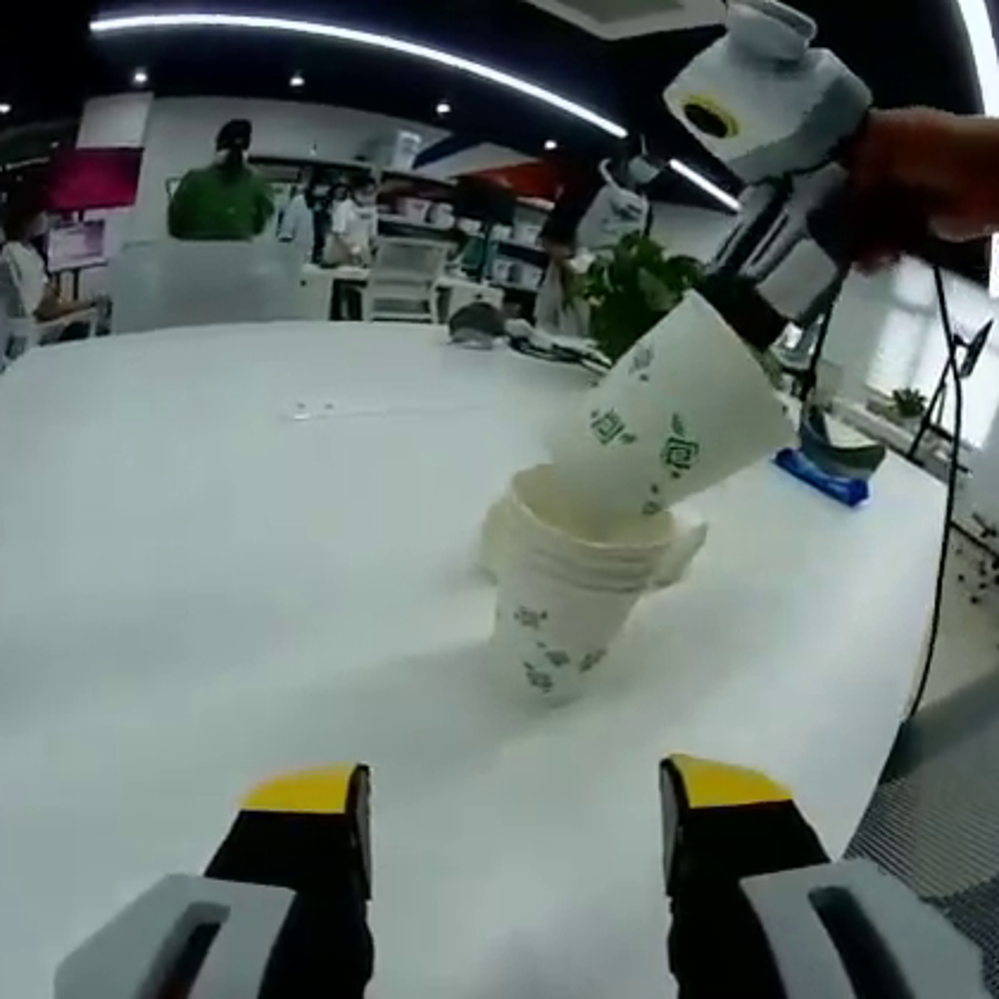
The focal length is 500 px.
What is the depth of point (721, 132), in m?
0.151
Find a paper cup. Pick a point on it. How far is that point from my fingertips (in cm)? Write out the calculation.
Where the fingertips would meet: pixel (499, 727), depth ≈ 12.4 cm
Paper cup: pixel (683, 412), depth ≈ 16.0 cm
Forward = object depth − fingertip depth = 16.0 − 12.4 = 3.6 cm
Right of the fingertips ≈ 6.2 cm
Down from the fingertips ≈ -9.1 cm
Straight-line distance = √(forward² + right² + down²) = √(3.6² + 6.2² + (-9.1)²) = 11.6 cm
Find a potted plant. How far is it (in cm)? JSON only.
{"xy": [636, 281], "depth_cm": 71.7}
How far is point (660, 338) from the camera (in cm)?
16.5
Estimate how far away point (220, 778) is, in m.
0.165
